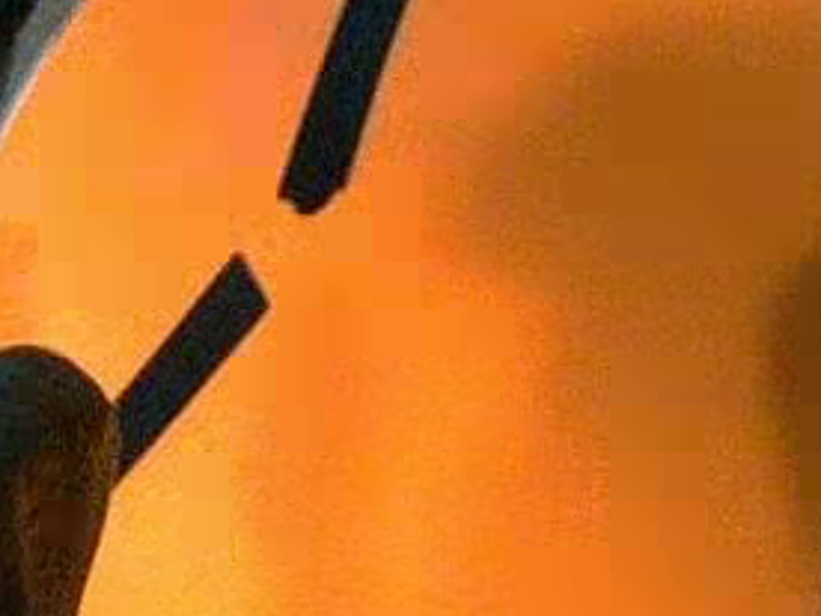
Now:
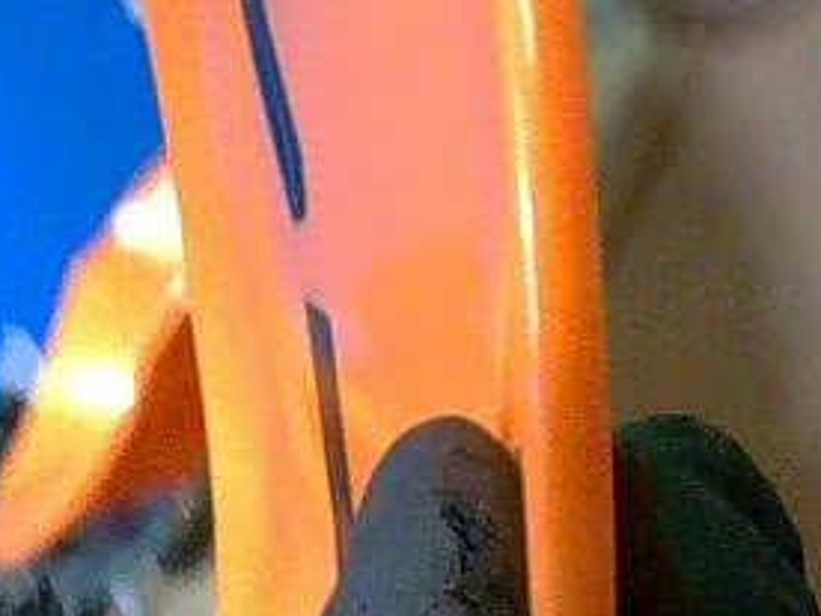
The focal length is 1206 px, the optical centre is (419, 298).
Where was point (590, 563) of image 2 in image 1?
moved
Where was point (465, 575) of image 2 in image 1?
on the gripper
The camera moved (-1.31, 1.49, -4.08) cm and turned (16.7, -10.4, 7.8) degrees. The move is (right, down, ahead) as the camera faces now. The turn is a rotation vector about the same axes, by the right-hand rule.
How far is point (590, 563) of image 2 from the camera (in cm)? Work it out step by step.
Same point in image 1: it moved, so can't triangulate
Estimated depth ≈ 6.5 cm
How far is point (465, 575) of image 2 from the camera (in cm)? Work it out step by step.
Same point in image 1: it moves with the camera, so can't triangulate
Estimated depth ≈ 6.8 cm
